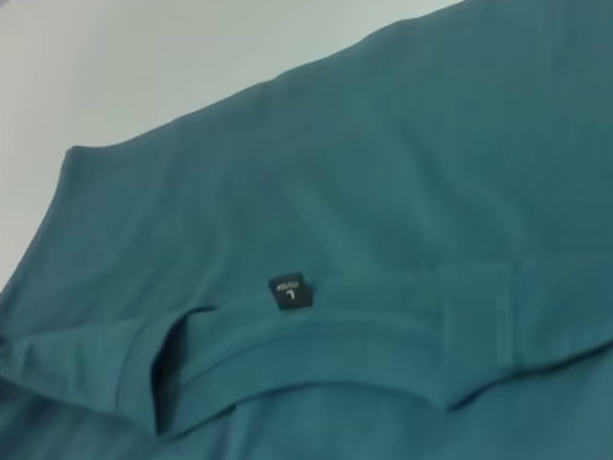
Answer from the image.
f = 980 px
Query: Pixel (519, 256) and pixel (527, 446): which one is nearer to the camera?
Result: pixel (527, 446)
Query: Say the depth of pixel (530, 160). Give it in inches. Number only.
Result: 16.2
Query: If I'm looking through this camera, how far away is pixel (509, 208) (inches)? Number only.
Result: 15.6
Query: Depth of pixel (257, 125) from the viewer (inches)? Number only.
Result: 23.0
Query: Say how much deeper pixel (2, 33) sits than pixel (5, 337). Give it in inches. Number only.
Result: 20.2
